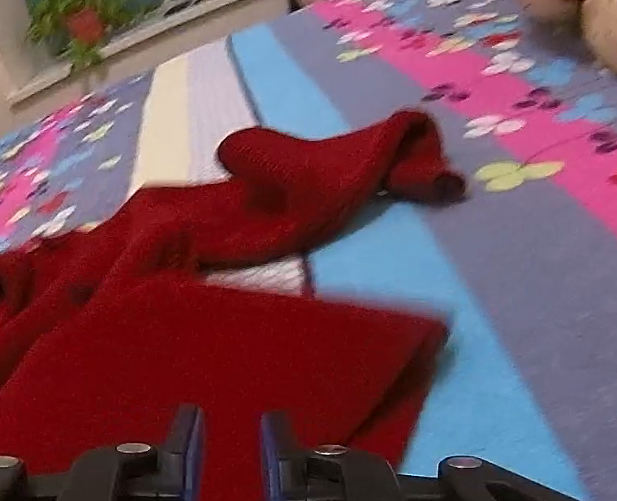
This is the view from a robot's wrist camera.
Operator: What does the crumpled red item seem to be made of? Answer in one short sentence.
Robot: It seems to be made of soft fabric, perhaps a knit.
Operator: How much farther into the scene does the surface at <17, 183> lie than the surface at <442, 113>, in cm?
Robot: Approximately 37.8 centimeters
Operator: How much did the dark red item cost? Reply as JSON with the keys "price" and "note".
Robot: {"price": null, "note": "The price can't be told from the photo."}
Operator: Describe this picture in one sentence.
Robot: A dark red piece of fabric lies crumpled on a colourful striped and flowered cover, with the dark fingers of a gripper at the bottom edge and a plant in the background.
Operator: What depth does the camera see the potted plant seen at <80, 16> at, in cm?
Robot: Approximately 200.4 centimeters
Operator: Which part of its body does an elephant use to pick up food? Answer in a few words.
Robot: Its trunk.
